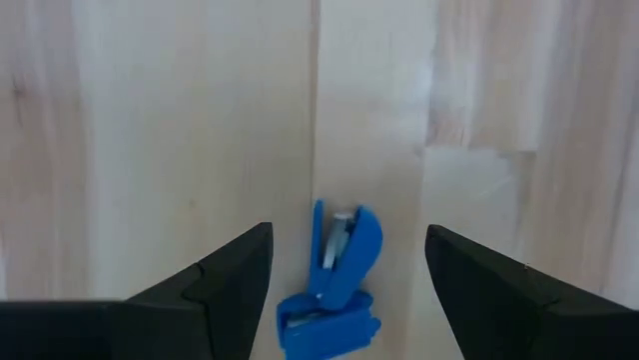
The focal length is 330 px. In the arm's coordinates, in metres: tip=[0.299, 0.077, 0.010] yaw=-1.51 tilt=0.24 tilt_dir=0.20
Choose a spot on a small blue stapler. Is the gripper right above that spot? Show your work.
Small blue stapler: at (335, 275)
Spot straight below the gripper: (351, 228)
Gap right in the image ≈ -0.006 m
Gap up in the image ≈ -0.017 m
Image right, in the arm's axes = (cos(yaw), sin(yaw)) = (cos(-1.51), sin(-1.51)) = (0.061, -0.998)
Image up, in the arm's axes = (-sin(yaw), cos(yaw)) = (0.998, 0.061)
Move = gap right · image right + gap up · image up = -0.006 · (0.061, -0.998) + (-0.017) · (0.998, 0.061) = (-0.017, 0.005) m
New position = tip + move = (0.299, 0.077) + (-0.017, 0.005) = (0.282, 0.082) m
Length of the move = √((-0.017)² + 0.005²) = 0.018 m
Lined up (within 0.02 m)? 0.018 < 0.02, so yes
